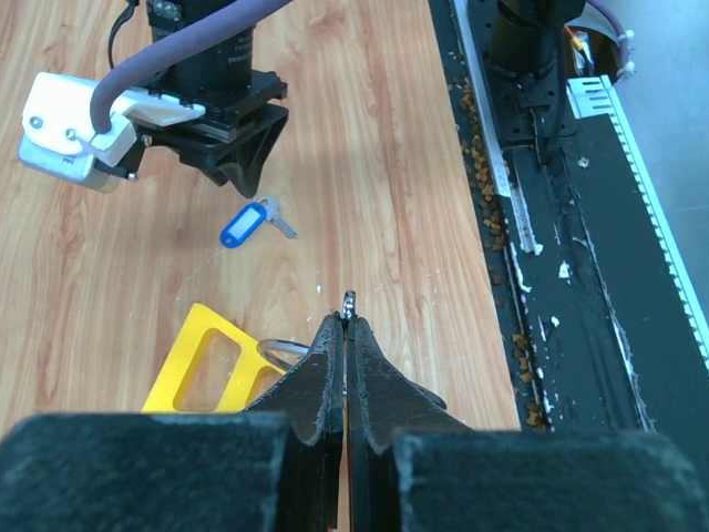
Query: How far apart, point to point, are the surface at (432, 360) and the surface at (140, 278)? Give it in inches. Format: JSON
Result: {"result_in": 10.1}
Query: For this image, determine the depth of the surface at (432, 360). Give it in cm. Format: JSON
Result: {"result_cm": 36.0}
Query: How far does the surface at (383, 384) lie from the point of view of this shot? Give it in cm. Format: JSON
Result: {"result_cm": 9.2}
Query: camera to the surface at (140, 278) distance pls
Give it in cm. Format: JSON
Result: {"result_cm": 41.1}
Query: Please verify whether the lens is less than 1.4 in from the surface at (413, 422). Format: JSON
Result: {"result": false}
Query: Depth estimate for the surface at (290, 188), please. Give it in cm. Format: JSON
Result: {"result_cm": 43.8}
